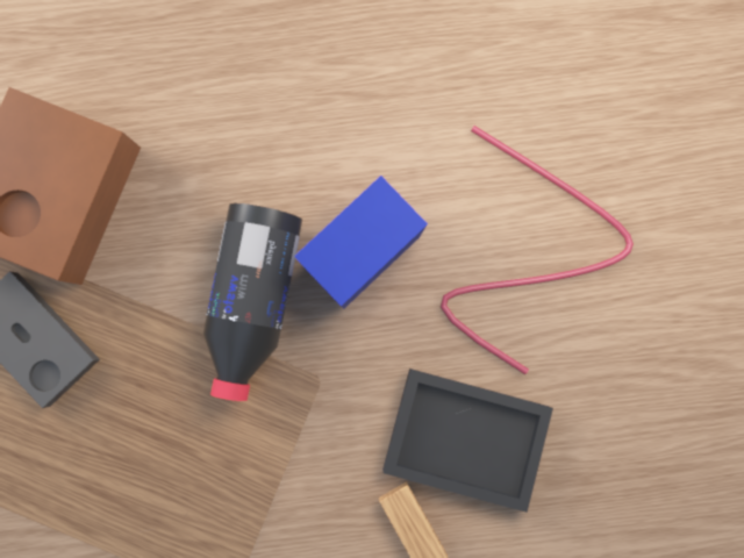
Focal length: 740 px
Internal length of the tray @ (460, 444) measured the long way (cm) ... 10.6
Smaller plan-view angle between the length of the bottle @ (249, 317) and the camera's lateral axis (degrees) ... 79
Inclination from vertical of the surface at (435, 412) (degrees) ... 90
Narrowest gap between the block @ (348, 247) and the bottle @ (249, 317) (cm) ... 0.5
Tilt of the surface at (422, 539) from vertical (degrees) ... 90
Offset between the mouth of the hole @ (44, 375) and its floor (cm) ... 0.7
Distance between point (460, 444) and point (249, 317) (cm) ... 21.0
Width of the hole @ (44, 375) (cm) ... 2.7
